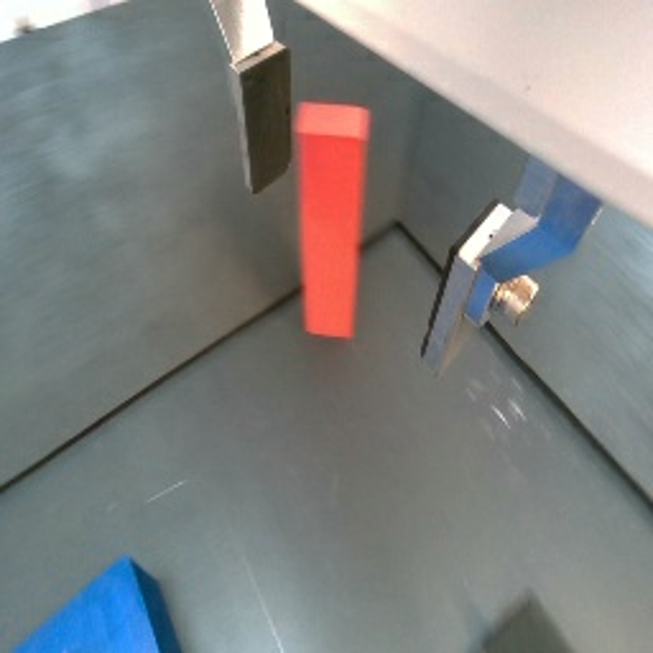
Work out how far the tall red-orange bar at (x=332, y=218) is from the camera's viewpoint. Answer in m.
0.277 m.
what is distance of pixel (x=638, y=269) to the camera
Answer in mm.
290 mm.
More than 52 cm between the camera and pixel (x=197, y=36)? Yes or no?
No.
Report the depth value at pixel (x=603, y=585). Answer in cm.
26.2 cm.
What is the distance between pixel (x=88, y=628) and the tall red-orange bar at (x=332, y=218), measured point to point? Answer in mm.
230 mm.
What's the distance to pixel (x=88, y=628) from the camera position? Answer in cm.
20.9 cm.
